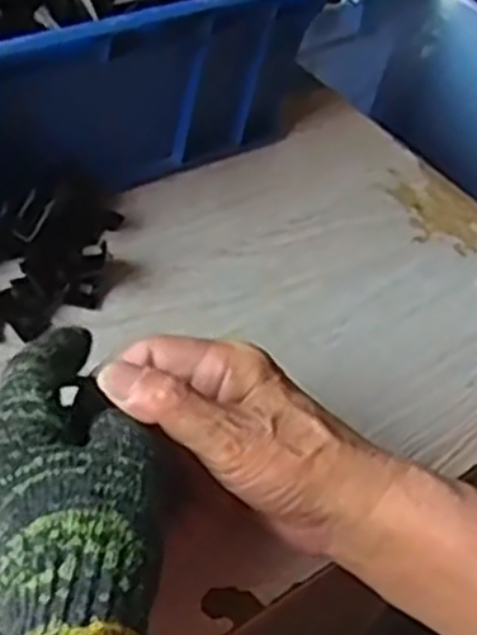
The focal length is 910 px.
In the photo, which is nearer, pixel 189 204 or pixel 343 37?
pixel 189 204

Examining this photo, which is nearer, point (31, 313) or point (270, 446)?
point (270, 446)

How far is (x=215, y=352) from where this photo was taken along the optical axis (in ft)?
1.351

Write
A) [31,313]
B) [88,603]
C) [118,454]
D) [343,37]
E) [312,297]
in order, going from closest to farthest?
[88,603]
[118,454]
[31,313]
[312,297]
[343,37]

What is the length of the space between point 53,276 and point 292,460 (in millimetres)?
208

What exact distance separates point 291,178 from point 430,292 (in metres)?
0.128

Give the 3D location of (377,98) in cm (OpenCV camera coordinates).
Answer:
(15.5, -24.8, 106.5)

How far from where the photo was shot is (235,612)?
0.419 metres

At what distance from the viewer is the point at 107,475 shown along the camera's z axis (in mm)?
348

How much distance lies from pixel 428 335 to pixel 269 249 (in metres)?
0.113

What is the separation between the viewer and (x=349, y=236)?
0.616 m

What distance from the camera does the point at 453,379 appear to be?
0.548 m

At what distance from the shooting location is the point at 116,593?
32.1 centimetres

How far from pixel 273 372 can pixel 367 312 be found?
174 millimetres

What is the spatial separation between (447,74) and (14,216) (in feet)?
2.214

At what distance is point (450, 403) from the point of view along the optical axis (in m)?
0.535

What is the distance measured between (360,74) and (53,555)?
0.792m

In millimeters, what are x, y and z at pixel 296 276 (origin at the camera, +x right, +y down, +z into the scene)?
(35, -25, 582)

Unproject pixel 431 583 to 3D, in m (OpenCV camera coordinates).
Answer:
(0.080, 0.112, 0.391)

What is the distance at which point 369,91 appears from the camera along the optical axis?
3.383ft

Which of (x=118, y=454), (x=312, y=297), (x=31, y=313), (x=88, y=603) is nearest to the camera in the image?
(x=88, y=603)

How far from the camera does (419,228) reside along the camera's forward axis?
63.8cm

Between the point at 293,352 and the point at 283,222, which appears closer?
the point at 293,352
